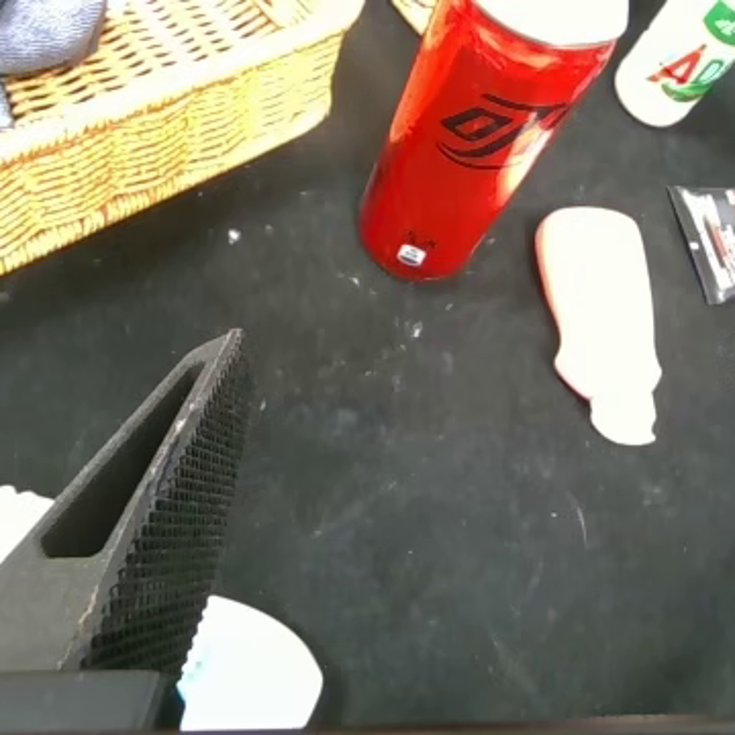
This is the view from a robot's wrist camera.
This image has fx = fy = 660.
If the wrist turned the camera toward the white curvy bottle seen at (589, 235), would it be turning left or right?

Right.

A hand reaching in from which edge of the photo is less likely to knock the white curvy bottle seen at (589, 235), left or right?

Left.

